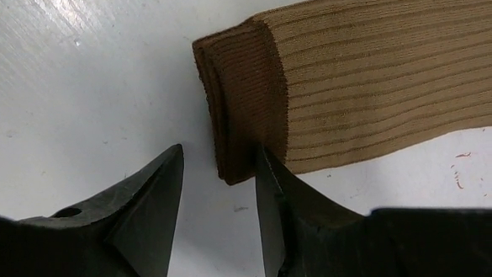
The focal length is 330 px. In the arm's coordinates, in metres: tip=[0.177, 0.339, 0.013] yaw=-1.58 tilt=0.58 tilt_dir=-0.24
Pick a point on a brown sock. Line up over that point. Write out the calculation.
Brown sock: at (356, 76)
Spot straight below the gripper: (218, 153)
Offset right in the image ≈ 0.064 m
Offset up in the image ≈ 0.034 m
Image right, in the arm's axes = (cos(yaw), sin(yaw)) = (cos(-1.58), sin(-1.58)) = (-0.009, -1.000)
Image up, in the arm's axes = (-sin(yaw), cos(yaw)) = (1.000, -0.009)
Move = offset right × image right + offset up × image up = 0.064 × (-0.009, -1.000) + 0.034 × (1.000, -0.009) = (0.033, -0.064) m
Target = tip + move = (0.177, 0.339) + (0.033, -0.064) = (0.210, 0.275) m
Distance to move = √(0.033² + (-0.064)²) = 0.072 m
Lined up before moving (within 0.02 m)? 0.072 ≥ 0.02, so no
